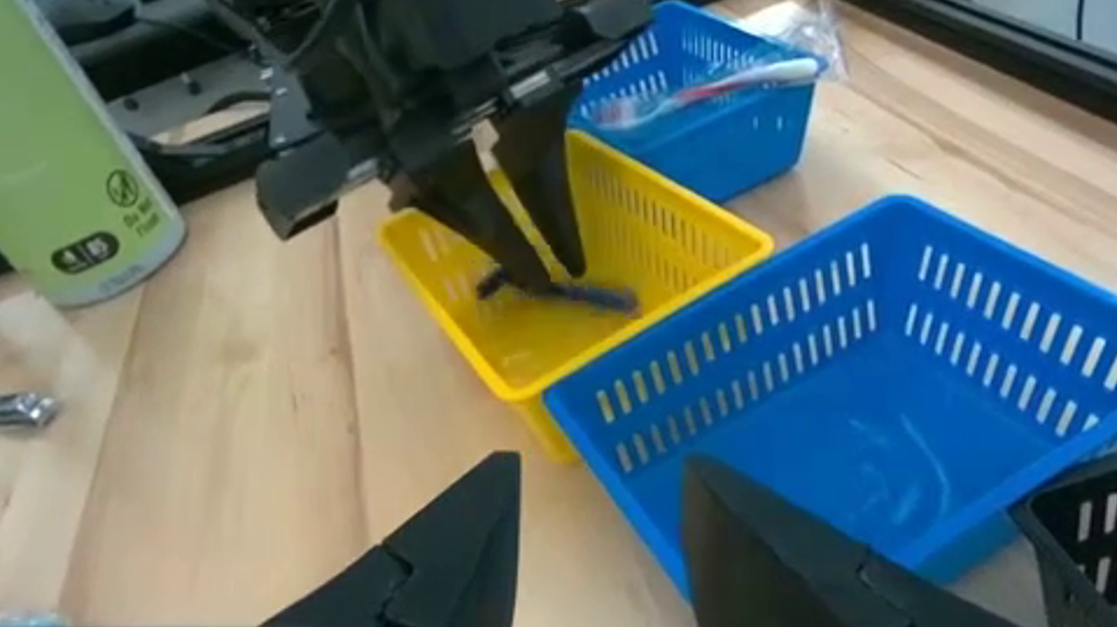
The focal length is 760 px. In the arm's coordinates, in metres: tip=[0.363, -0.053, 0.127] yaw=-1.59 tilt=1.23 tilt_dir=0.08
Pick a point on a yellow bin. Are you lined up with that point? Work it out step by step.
Yellow bin: pixel (668, 243)
Going straight down, the gripper lands: below the image
Offset right in the image ≈ 0.015 m
Offset up in the image ≈ 0.208 m
Image right, in the arm's axes = (cos(yaw), sin(yaw)) = (cos(-1.59), sin(-1.59)) = (-0.019, -1.000)
Image up, in the arm's axes = (-sin(yaw), cos(yaw)) = (1.000, -0.019)
Move = offset right × image right + offset up × image up = 0.015 × (-0.019, -1.000) + 0.208 × (1.000, -0.019) = (0.208, -0.019) m
New position = tip + move = (0.363, -0.053) + (0.208, -0.019) = (0.571, -0.072) m
Distance to move = √(0.208² + (-0.019)²) = 0.209 m
Lined up (within 0.02 m)? 0.209 ≥ 0.02, so no
